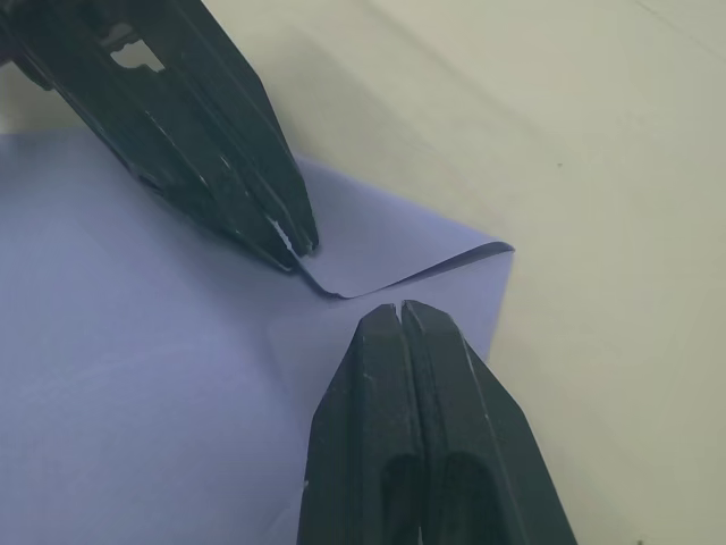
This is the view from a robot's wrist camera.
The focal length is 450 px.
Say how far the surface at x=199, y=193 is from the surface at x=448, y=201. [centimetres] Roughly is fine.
7 cm

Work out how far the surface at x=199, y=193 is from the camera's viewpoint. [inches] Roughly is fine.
4 in

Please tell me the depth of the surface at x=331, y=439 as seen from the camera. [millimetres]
60 mm

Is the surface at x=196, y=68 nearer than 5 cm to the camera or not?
no

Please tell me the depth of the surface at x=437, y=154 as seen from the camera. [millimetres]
142 mm

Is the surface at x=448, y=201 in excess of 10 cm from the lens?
yes

